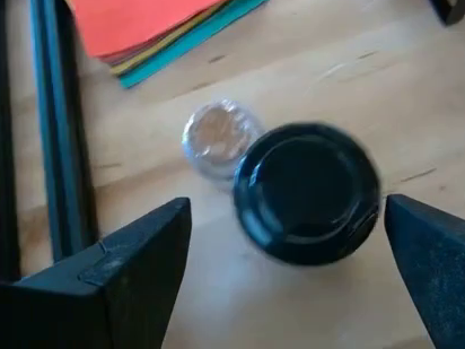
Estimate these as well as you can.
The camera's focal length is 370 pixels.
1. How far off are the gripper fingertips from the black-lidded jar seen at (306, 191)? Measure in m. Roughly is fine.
Around 0.01 metres to the black-lidded jar seen at (306, 191).
